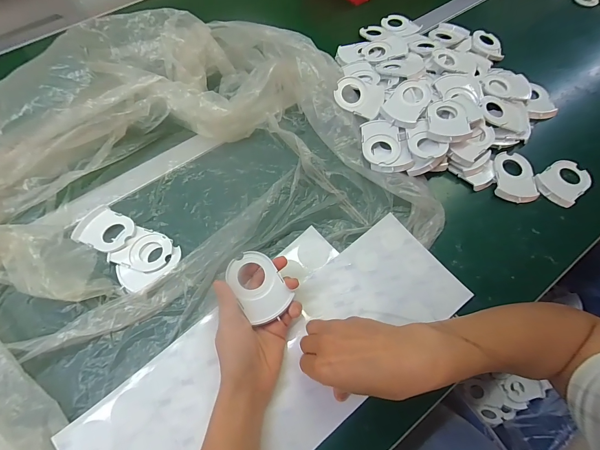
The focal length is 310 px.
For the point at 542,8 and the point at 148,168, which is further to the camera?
the point at 542,8

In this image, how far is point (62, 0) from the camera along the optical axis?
1.27m

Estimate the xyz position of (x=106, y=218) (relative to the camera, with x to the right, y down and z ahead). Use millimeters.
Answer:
(-261, -8, 422)

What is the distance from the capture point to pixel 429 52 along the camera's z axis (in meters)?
0.52

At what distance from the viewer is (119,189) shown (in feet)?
1.48

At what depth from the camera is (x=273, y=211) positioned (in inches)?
16.35

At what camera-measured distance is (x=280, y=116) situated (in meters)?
0.47

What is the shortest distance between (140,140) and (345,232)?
1.105 feet

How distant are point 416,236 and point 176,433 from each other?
0.35 m

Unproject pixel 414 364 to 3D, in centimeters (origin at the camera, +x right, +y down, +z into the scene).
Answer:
(9.1, 11.0, 23.9)

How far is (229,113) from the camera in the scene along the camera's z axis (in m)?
0.44

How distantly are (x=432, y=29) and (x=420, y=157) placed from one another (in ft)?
1.02

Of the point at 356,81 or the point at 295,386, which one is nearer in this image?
the point at 295,386

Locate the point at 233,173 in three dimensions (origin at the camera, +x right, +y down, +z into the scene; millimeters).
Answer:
(-98, -76, 460)

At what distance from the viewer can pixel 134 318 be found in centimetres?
35.9

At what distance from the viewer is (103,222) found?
0.42m

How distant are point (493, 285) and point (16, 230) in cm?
58.9

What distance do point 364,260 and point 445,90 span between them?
11.83 inches

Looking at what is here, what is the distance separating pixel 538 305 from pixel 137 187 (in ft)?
1.73

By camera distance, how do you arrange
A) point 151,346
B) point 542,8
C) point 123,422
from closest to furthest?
point 123,422, point 151,346, point 542,8

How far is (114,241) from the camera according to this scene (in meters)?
0.41

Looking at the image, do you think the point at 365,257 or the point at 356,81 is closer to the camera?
the point at 365,257

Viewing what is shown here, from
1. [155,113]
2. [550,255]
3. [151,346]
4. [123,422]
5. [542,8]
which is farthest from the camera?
[542,8]
